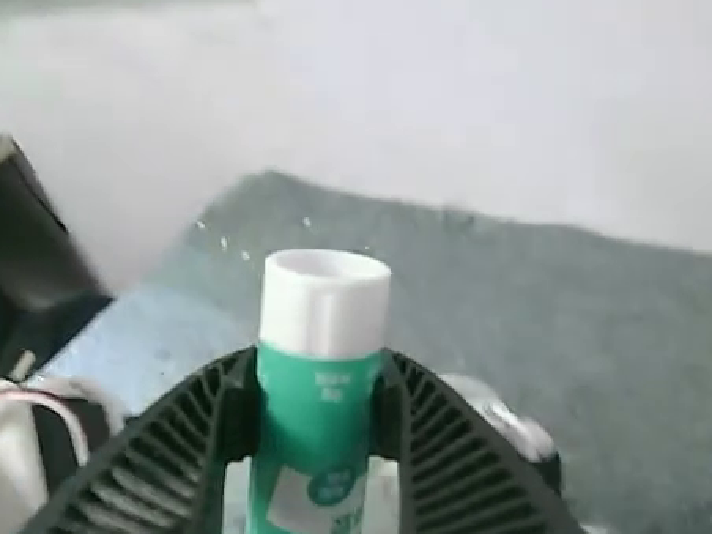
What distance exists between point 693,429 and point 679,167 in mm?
196

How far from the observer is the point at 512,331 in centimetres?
51.2

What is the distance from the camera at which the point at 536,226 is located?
0.580m

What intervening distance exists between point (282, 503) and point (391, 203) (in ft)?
1.869

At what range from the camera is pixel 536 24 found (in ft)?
1.646

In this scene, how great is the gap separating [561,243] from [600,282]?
54 mm

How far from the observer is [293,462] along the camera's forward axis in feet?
0.392

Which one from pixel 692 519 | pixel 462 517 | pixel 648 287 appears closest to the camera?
pixel 462 517

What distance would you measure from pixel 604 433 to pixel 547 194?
0.236m

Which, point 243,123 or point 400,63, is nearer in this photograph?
point 400,63

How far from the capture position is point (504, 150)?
1.970ft

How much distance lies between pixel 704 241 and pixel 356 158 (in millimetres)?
332

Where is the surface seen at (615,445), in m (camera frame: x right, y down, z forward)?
(0.153, 0.105, 0.429)

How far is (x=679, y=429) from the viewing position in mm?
421

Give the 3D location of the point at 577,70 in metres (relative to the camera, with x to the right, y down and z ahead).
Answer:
(0.160, -0.143, 0.508)

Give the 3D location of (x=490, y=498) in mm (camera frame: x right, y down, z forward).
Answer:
(17, 29, 92)

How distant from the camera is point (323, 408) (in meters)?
0.116

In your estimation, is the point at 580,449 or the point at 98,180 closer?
the point at 580,449

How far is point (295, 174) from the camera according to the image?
2.642ft

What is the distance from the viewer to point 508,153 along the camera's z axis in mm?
601

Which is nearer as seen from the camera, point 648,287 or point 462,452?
point 462,452

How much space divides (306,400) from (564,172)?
50.7 centimetres

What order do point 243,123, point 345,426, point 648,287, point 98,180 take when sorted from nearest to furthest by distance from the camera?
point 345,426 < point 648,287 < point 243,123 < point 98,180
